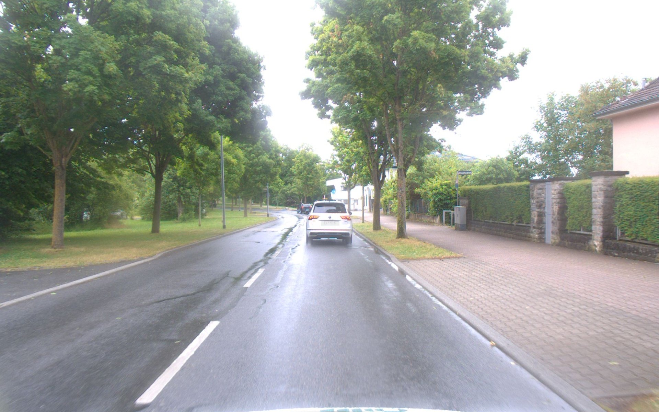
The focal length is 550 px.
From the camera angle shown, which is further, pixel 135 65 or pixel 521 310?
pixel 135 65

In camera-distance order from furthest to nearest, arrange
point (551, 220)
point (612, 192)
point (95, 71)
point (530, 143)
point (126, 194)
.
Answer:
point (126, 194), point (530, 143), point (551, 220), point (612, 192), point (95, 71)

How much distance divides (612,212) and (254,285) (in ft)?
32.5

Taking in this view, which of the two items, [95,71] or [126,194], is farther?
[126,194]

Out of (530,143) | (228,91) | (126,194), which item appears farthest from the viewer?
(126,194)

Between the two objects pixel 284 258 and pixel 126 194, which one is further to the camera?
pixel 126 194

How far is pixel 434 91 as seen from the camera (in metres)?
18.6

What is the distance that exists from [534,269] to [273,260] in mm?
6641

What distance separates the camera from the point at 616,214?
14.6m

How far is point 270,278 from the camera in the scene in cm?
1139

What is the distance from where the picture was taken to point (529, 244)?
17679 millimetres

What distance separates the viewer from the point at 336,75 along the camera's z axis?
1927 cm

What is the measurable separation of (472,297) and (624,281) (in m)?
2.84

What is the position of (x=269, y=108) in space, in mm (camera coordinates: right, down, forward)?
(-3176, -4391, 27084)

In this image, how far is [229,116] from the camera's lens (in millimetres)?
26663

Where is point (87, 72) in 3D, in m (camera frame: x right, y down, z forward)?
(-5.97, -2.98, 13.34)

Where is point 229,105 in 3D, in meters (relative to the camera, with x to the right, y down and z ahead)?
(-4.90, -4.31, 25.84)

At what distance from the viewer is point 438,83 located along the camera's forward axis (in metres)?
18.3

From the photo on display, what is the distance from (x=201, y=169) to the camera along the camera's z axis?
35749 millimetres

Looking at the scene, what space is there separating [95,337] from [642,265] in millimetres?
10653

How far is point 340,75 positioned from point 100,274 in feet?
35.5

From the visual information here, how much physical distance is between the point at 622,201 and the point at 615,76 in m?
20.5

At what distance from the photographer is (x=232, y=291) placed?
9735 mm
